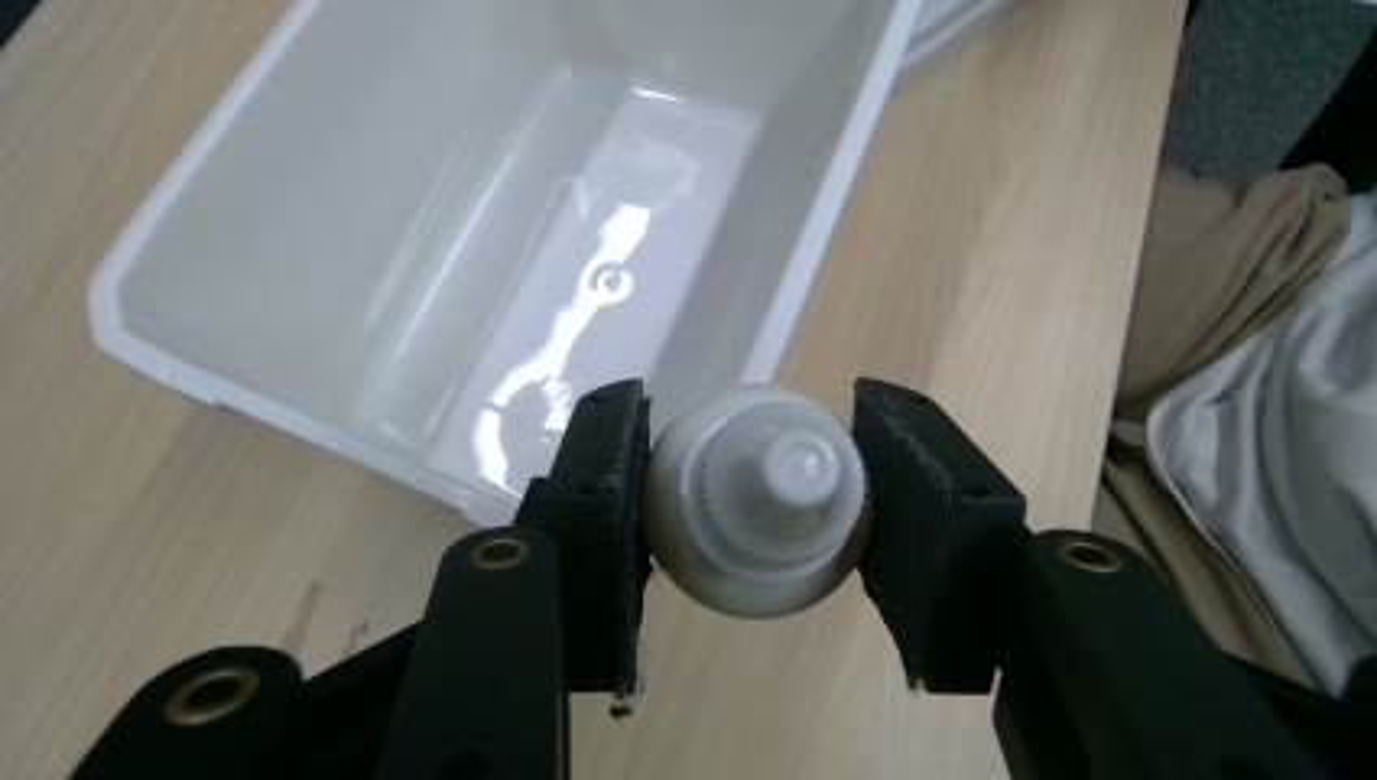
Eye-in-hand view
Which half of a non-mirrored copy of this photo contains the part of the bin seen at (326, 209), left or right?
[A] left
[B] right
A
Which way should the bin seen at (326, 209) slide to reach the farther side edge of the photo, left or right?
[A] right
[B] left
A
